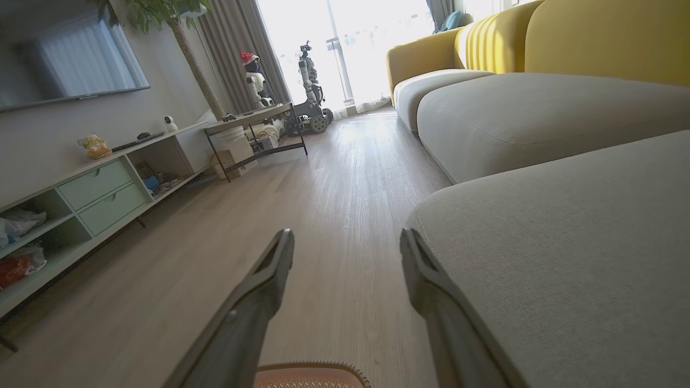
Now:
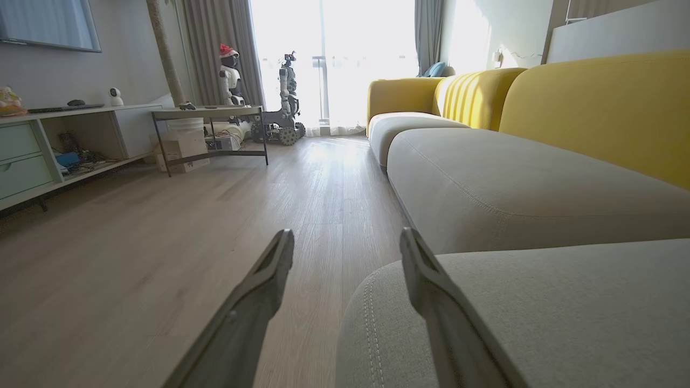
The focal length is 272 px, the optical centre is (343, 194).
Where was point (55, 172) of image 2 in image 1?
[146, 194]
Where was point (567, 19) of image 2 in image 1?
out of view
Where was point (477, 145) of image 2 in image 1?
[499, 90]
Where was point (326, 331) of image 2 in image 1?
[391, 269]
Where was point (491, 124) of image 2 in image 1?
[516, 65]
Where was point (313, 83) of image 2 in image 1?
[332, 66]
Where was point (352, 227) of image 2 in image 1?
[396, 190]
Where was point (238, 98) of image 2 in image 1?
[267, 99]
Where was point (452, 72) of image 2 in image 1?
[469, 19]
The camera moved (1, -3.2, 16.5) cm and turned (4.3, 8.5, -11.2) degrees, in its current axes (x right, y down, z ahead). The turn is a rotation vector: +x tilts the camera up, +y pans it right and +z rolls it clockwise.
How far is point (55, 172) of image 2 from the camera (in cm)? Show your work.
Match in image 1: (146, 194)
Lens distortion: too large to triangulate
Estimated depth ≈ 140.0 cm
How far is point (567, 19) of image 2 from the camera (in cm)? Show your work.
Match in image 1: out of view, so can't triangulate
Estimated depth ≈ 158.9 cm
